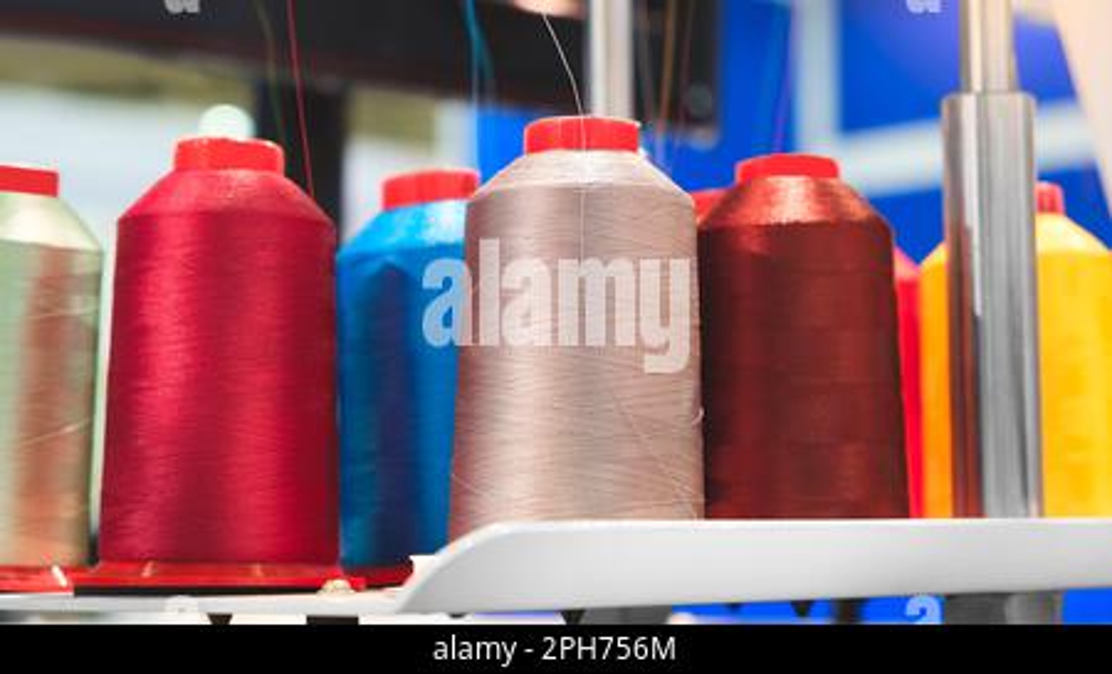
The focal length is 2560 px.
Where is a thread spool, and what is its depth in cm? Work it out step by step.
Pixel: (223, 381)
Endpoints: (213, 583), (228, 139)
Size in pixels = sqrt((228 - 213)**2 + (583 - 139)**2) = 444 px
Physical size ~ 12.3 cm
Depth = focal length * physical size / size in pixels = 2560 * 12.3 / 444 = 70.9 cm
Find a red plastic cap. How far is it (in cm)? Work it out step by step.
Pixel: (581, 134)
Endpoints: (527, 134), (638, 134)
Size in pixels = 638 - 527 = 111 px
Physical size ~ 3.1 cm
Depth = focal length * physical size / size in pixels = 2560 * 3.1 / 111 = 71.5 cm
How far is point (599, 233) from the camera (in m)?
0.678
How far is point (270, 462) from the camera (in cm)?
70.6
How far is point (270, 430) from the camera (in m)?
0.707
